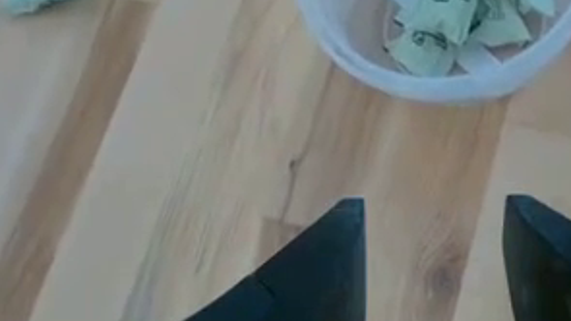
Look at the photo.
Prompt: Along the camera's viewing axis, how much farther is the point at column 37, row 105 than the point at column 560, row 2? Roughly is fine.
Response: 93 mm

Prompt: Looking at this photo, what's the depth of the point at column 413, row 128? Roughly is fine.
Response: 247 mm

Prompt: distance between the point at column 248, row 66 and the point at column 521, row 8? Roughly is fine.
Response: 122 mm

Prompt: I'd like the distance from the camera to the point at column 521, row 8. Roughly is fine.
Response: 228 mm

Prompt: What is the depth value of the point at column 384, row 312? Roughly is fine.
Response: 233 mm

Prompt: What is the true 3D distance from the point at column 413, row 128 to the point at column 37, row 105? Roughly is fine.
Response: 188 mm

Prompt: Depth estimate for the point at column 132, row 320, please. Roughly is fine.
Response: 274 mm

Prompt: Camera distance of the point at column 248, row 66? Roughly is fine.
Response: 285 mm

